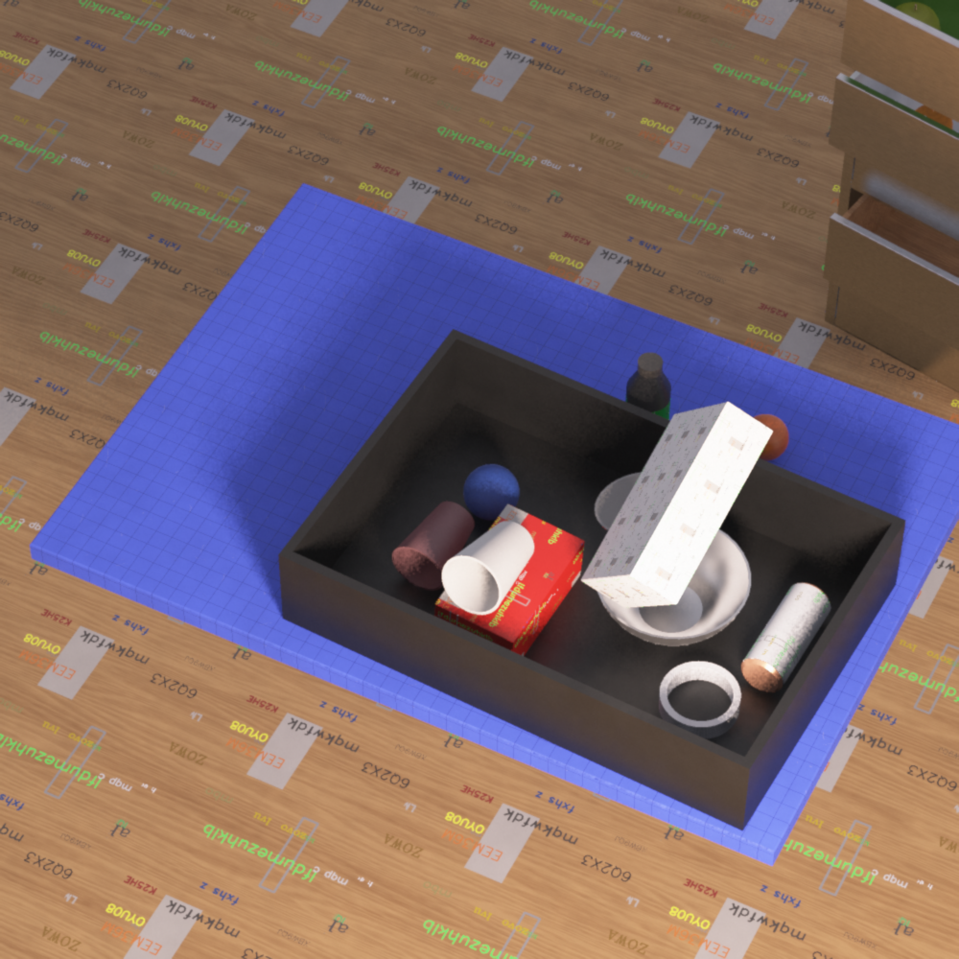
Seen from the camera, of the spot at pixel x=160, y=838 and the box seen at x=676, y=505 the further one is the spot at pixel x=160, y=838.
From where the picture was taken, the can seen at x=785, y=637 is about 3.90 m away.
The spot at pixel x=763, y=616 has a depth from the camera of 3.98 m.
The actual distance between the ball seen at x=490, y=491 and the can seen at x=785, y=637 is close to 0.40 m.
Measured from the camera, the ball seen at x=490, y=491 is 4.03 m away.
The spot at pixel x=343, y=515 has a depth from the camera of 4.00 m.
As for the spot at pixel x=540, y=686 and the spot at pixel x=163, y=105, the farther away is the spot at pixel x=163, y=105.
